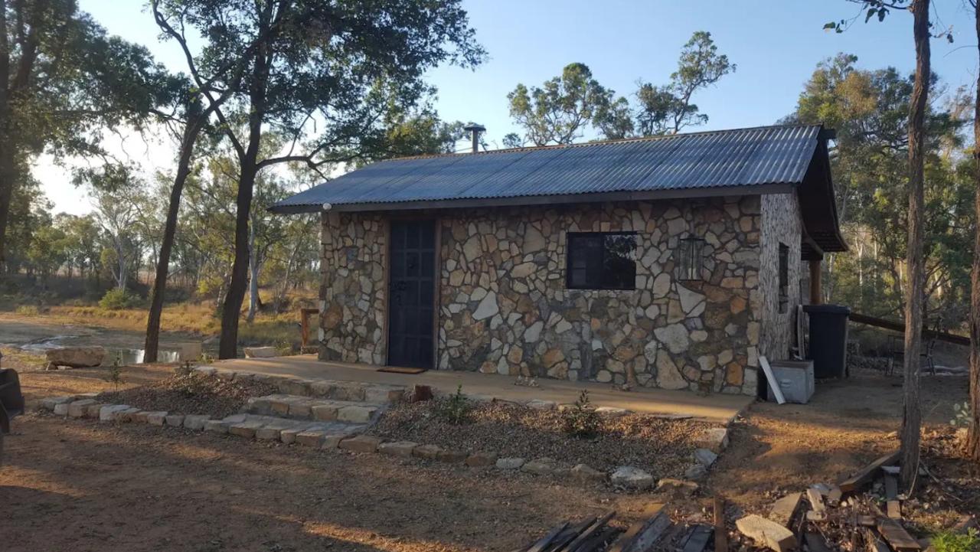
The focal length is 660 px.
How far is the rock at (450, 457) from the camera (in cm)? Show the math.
Edge pixels: (437, 454), (466, 458)
Physical size ≈ 27.5 cm
Size in pixels = √((466 - 437)² + (458 - 454)²) = 29 px
Depth = focal length × physical size / size in pixels = 660 × 27.5 / 29 = 625.9 cm
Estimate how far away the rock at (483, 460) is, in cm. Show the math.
Edge pixels: (465, 459), (497, 459)
Physical size ≈ 29.7 cm
Size in pixels = 497 - 465 = 32 px
Depth = focal length × physical size / size in pixels = 660 × 29.7 / 32 = 612.6 cm
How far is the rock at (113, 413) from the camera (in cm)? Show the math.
Edge pixels: (99, 409), (131, 408)
Physical size ≈ 39.7 cm
Size in pixels = √((131 - 99)² + (409 - 408)²) = 32 px
Depth = focal length × physical size / size in pixels = 660 × 39.7 / 32 = 818.8 cm
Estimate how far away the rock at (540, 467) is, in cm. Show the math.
Edge pixels: (520, 468), (555, 465)
Physical size ≈ 32.1 cm
Size in pixels = √((555 - 520)² + (468 - 465)²) = 35 px
Depth = focal length × physical size / size in pixels = 660 × 32.1 / 35 = 605.3 cm
